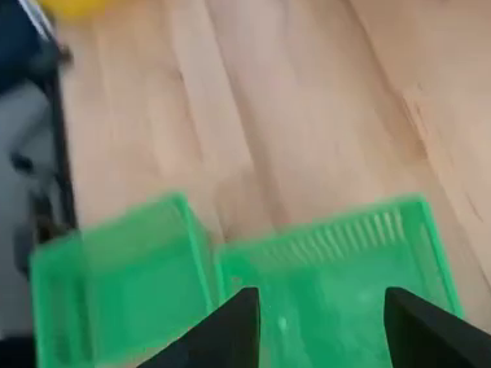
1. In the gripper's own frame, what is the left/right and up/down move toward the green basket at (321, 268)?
You'd move 1.7 centimetres right and 9.0 centimetres down.
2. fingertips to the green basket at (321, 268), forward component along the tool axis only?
That'd be 20.8 centimetres.
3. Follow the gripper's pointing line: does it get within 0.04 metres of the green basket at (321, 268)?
no
